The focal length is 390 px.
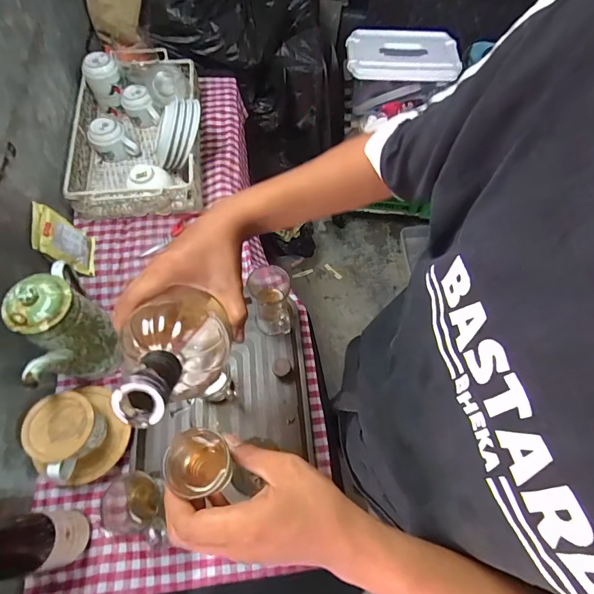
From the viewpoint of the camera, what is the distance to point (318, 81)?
3.724ft

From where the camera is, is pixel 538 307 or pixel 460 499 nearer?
pixel 538 307

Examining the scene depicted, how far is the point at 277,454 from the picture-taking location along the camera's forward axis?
302 mm

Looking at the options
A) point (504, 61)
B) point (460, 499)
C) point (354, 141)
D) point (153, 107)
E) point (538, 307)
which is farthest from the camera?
point (153, 107)

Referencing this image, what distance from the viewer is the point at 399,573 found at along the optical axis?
278 mm

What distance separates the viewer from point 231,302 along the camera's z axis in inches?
14.59

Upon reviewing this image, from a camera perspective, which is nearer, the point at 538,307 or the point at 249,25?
the point at 538,307

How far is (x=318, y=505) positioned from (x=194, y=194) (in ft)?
2.198

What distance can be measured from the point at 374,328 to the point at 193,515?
273 mm

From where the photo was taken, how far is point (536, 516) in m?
0.215

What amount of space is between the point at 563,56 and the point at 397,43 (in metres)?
1.377

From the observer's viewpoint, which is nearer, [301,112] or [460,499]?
[460,499]

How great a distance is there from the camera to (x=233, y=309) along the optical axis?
0.370 m

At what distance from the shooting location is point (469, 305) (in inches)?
10.54

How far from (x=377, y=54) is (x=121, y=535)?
151.3cm

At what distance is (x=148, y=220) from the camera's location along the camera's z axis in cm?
83.3

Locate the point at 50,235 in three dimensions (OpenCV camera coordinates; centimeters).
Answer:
(-44.0, -11.0, 72.0)

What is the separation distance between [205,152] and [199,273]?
2.141 feet

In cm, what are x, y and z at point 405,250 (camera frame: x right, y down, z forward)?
(46.6, -19.5, 165.2)

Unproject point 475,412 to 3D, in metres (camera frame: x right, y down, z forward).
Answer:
(0.123, 0.080, 0.262)

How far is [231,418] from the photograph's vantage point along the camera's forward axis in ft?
2.207

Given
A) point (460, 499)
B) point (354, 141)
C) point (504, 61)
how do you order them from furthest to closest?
point (354, 141), point (460, 499), point (504, 61)

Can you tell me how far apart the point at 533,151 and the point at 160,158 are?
2.586 feet
